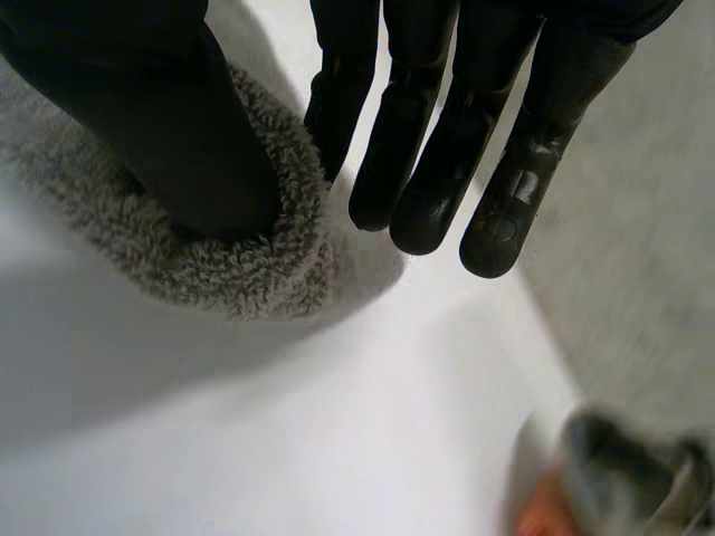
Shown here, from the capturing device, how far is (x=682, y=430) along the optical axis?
0.57 metres

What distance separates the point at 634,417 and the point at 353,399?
53.7 centimetres

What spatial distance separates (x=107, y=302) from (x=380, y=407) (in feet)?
0.52

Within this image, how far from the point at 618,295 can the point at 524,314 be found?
0.455ft

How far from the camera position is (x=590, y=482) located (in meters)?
0.31

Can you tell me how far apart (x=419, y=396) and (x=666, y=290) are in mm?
456

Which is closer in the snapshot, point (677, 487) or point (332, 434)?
point (332, 434)

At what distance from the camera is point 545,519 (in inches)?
10.98

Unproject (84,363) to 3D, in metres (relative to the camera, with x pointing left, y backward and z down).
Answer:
(0.090, -0.145, 0.033)

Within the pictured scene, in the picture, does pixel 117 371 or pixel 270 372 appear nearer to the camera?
pixel 117 371

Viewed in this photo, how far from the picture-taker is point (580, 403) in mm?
612

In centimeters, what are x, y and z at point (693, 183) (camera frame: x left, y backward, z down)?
(-42.1, -54.1, -10.0)

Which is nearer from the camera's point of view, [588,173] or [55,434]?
[55,434]

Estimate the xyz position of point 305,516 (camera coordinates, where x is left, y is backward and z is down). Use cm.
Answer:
(2.0, -18.5, 10.7)

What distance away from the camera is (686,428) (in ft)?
1.85

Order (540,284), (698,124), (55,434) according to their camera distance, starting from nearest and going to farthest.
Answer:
(55,434) → (698,124) → (540,284)

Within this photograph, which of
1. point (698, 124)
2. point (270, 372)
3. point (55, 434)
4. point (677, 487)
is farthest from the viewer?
point (698, 124)

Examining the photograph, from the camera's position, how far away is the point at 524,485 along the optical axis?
353mm

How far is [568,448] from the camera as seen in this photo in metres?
0.33

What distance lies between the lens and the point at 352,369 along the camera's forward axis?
0.824ft

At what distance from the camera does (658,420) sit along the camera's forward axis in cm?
58.0

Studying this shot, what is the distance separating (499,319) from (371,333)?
0.834 ft

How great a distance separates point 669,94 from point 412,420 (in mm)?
548
